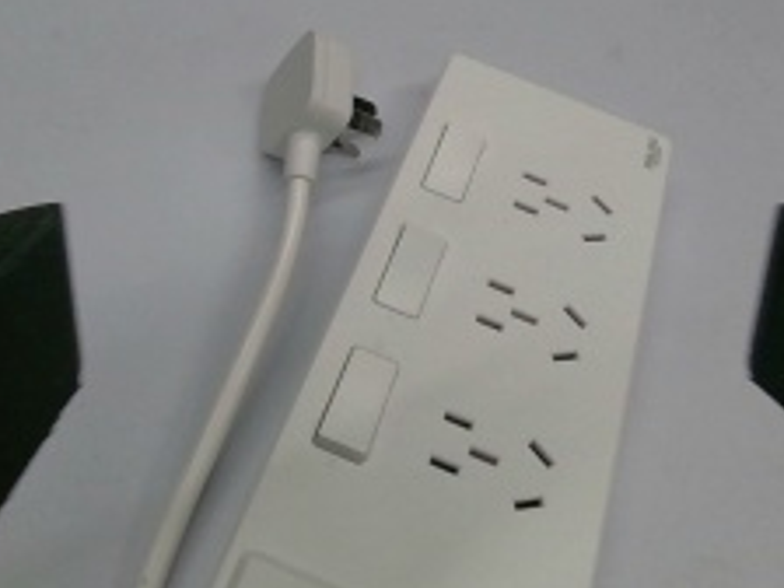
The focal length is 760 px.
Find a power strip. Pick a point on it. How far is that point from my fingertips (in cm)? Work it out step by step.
Where the fingertips would meet: pixel (433, 274), depth ≈ 11.2 cm
Power strip: pixel (418, 540), depth ≈ 18.0 cm
Forward = object depth - fingertip depth = 18.0 - 11.2 = 6.8 cm
Right of the fingertips ≈ 0.3 cm
Down from the fingertips ≈ 6.7 cm
Straight-line distance = √(forward² + right² + down²) = √(6.8² + 0.3² + 6.7²) = 9.6 cm
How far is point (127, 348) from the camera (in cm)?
21.7
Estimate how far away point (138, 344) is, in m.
0.22
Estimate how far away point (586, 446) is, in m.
0.20
